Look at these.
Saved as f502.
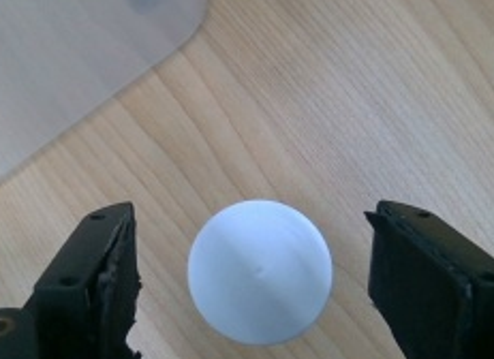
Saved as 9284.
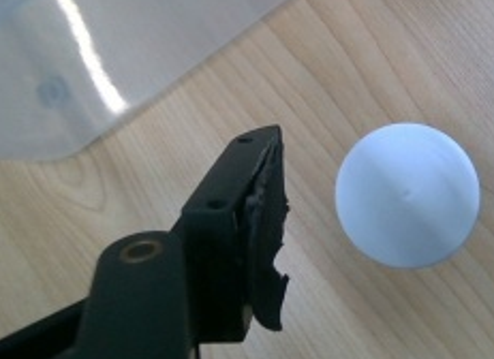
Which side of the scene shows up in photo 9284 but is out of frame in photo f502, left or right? Left
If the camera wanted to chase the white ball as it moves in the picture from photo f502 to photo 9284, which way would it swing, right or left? Right
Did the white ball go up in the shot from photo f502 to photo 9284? Yes
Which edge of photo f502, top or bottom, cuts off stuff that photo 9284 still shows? Bottom
